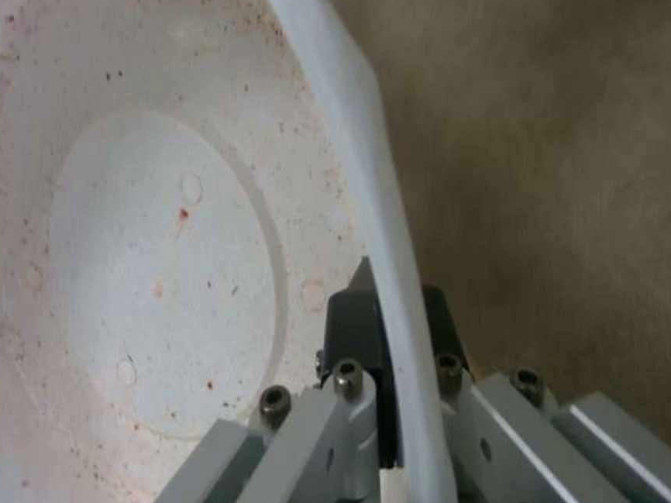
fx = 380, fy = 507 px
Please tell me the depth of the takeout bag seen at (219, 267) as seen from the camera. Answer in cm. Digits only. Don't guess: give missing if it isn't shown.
missing
At which pixel can you see the container, and how far away, in cm? Don't guess: give missing if it isn't shown.
(154, 239), 16.1 centimeters
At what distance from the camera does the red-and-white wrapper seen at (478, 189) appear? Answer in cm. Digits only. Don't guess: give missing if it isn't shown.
missing
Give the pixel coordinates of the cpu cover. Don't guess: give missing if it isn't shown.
missing
